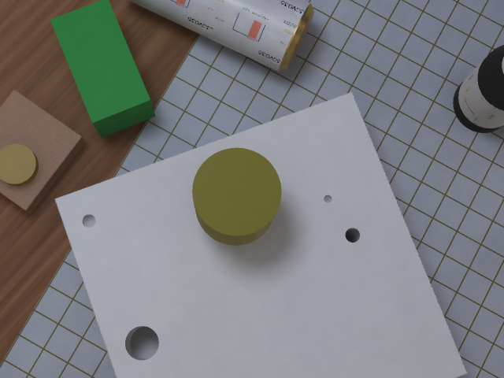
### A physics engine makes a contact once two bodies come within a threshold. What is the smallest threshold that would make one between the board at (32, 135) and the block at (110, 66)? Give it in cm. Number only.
1.2

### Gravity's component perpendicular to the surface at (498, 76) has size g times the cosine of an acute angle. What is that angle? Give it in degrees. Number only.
66

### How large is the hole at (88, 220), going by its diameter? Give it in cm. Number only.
0.9

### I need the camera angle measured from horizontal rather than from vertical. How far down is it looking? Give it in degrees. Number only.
80

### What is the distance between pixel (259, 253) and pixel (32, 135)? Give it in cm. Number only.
18.4

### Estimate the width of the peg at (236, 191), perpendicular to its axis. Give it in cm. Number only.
5.4

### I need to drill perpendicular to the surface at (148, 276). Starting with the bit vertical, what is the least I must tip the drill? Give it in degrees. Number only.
0

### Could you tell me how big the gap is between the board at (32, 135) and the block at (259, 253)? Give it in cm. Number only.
2.0

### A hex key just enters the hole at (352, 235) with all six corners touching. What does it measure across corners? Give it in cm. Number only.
1.0

